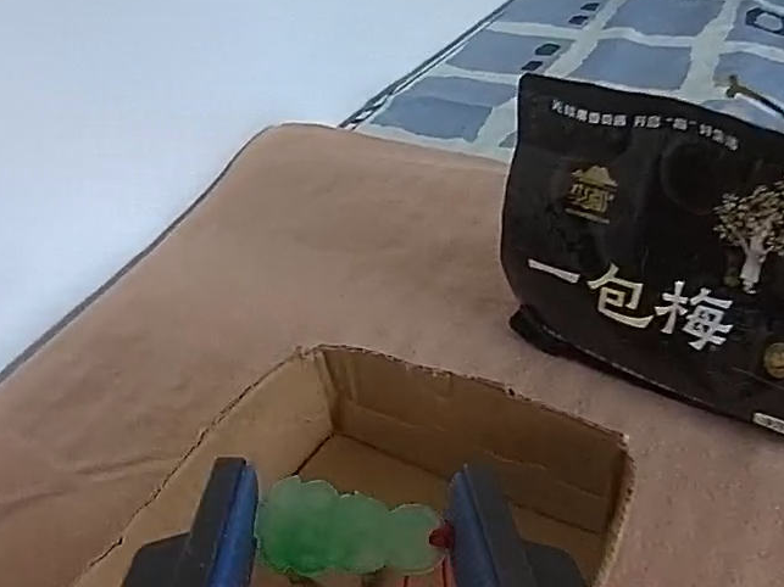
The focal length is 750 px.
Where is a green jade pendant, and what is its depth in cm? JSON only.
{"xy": [344, 529], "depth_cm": 12.6}
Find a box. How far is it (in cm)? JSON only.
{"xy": [563, 492], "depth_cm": 31.1}
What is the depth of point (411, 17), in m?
0.795
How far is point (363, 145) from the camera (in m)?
0.616
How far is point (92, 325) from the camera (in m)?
0.504
